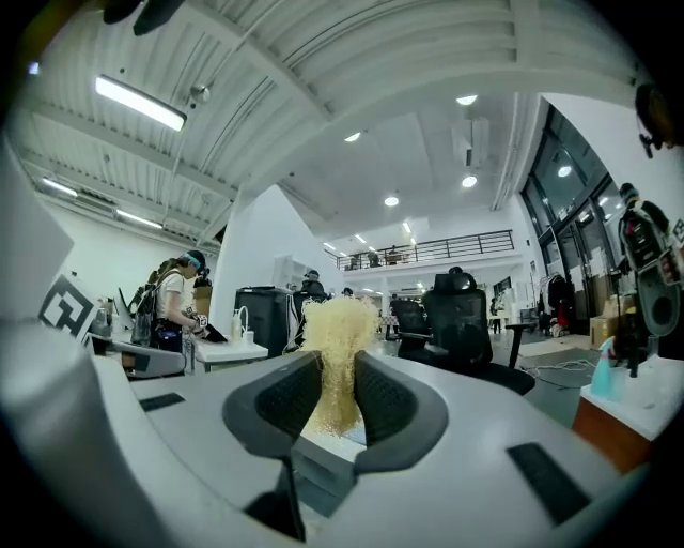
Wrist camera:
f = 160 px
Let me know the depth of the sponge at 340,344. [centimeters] 10.0 centimeters.
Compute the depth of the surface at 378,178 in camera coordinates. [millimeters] 5257 millimeters.
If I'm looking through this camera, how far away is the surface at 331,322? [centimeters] 10.4 centimeters.
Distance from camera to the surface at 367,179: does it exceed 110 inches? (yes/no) Yes.
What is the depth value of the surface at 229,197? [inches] 82.0 inches.
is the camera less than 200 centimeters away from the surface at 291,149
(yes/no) Yes.
